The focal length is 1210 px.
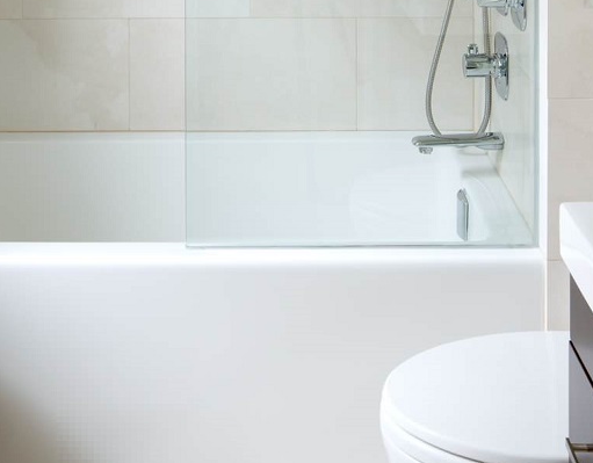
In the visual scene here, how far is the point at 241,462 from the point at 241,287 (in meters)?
0.37

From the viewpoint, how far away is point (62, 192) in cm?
326

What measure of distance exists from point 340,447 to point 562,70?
2.90 ft

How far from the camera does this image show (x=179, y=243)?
2501 millimetres

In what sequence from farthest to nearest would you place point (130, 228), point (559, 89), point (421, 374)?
point (130, 228), point (559, 89), point (421, 374)

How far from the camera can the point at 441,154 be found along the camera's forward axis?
247 cm

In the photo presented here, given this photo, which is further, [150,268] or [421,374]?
[150,268]

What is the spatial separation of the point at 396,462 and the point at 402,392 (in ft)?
0.34

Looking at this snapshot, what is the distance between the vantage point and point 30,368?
8.02 feet

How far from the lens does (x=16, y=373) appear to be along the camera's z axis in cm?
245

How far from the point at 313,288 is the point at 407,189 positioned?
29cm

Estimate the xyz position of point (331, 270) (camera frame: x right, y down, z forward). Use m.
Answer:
(0.07, 0.08, 2.40)

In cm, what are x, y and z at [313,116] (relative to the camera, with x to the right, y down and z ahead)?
(4, -23, 245)

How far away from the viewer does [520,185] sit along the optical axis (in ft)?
8.23

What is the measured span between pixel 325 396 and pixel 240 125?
575mm

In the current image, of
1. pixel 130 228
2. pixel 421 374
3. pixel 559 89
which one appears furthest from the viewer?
pixel 130 228

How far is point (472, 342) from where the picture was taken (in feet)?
6.70

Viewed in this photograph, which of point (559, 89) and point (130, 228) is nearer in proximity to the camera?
point (559, 89)

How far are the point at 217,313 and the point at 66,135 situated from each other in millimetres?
1112

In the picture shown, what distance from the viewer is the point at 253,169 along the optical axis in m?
2.46

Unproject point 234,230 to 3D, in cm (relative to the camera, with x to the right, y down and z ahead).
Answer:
(-13, 0, 247)

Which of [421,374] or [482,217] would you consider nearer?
[421,374]

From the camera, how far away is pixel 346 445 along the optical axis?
249cm
